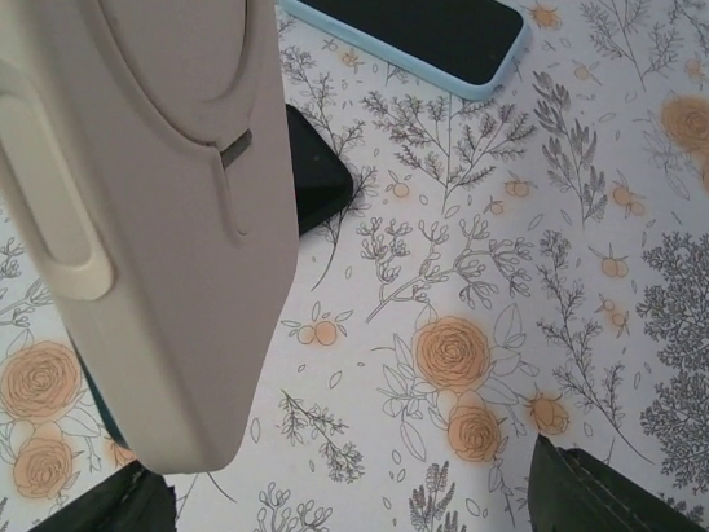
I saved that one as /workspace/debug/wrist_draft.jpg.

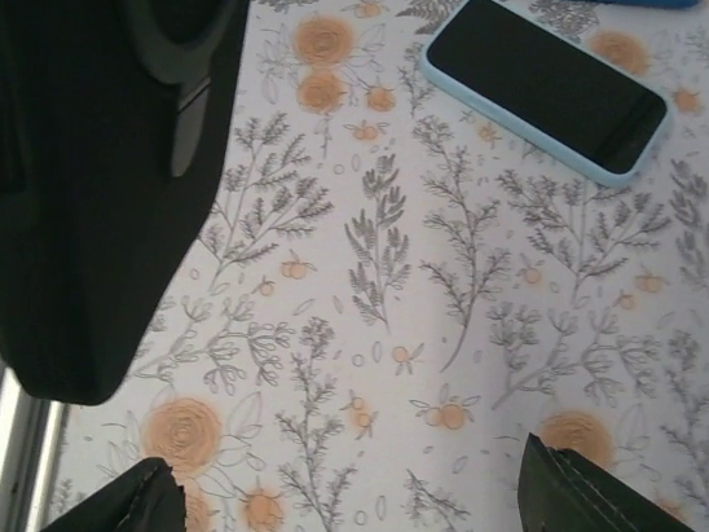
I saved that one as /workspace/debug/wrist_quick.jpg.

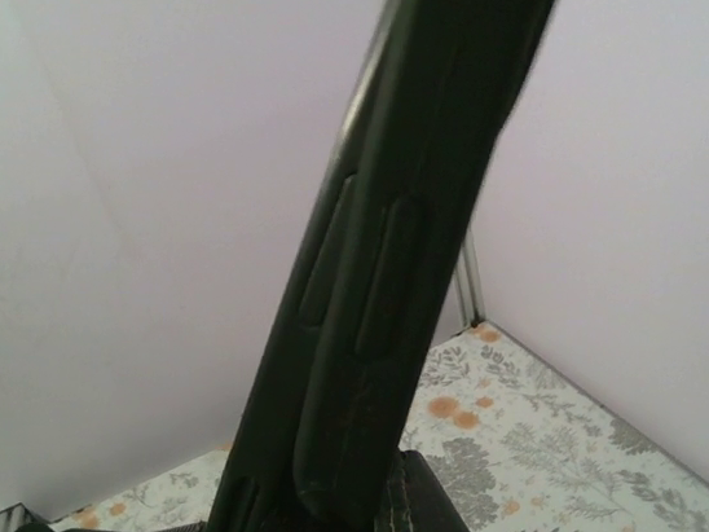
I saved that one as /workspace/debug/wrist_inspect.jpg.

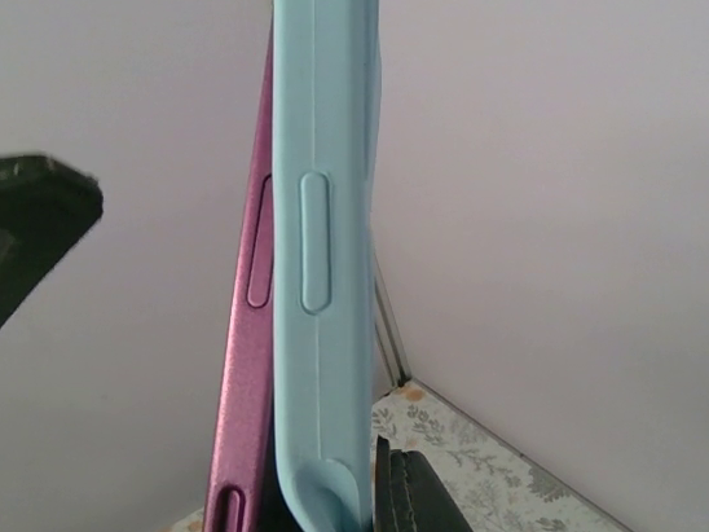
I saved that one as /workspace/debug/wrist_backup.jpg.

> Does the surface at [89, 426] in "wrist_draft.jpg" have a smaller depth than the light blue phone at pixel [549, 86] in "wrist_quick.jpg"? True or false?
true
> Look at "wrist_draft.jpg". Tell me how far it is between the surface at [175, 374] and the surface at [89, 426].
about 8.7 inches
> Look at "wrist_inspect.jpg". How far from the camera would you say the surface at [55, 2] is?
about 22.9 inches
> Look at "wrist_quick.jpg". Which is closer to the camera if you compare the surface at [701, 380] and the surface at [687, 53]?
the surface at [701, 380]
